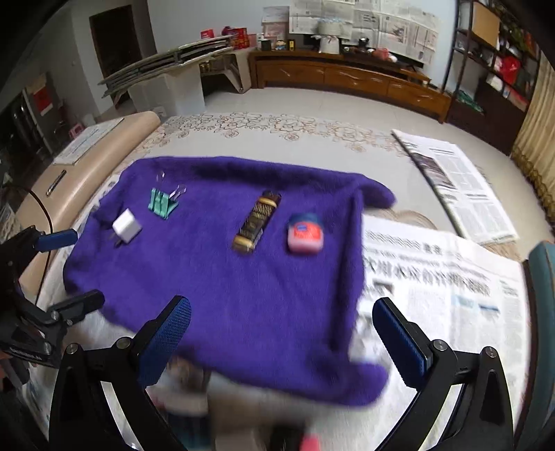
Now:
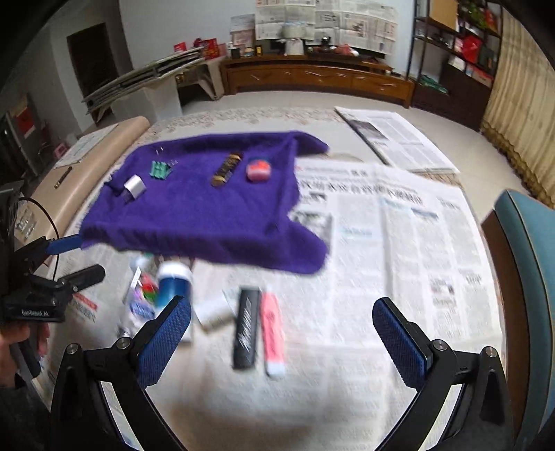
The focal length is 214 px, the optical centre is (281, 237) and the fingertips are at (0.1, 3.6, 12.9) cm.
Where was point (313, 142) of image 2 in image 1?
[381, 194]
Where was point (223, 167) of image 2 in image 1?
[251, 219]
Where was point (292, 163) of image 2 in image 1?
[359, 236]
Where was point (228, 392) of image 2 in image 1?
out of view
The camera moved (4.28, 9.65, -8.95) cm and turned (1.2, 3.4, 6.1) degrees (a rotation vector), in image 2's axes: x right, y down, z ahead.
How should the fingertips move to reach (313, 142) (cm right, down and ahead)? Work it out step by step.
Match in image 1: (381, 194)
Lens distortion: too large to triangulate
Depth by eye ≈ 31.5 cm
Right of the camera ≈ 5.0 cm
Down from the camera ≈ -15.1 cm
Offset = (right, down, depth) − fingertips = (5.0, -15.1, 31.5) − (0.1, 3.6, 12.9) = (4.9, -18.7, 18.6) cm
Between the fingers? no
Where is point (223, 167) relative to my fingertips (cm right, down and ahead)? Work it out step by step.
Match in image 1: (251, 219)
Lens distortion: too large to triangulate
Depth by eye ≈ 30.4 cm
Right of the camera ≈ -8.8 cm
Down from the camera ≈ -10.6 cm
Offset = (right, down, depth) − fingertips = (-8.8, -10.6, 30.4) − (0.1, 3.6, 12.9) = (-8.9, -14.2, 17.5) cm
Between the fingers? no
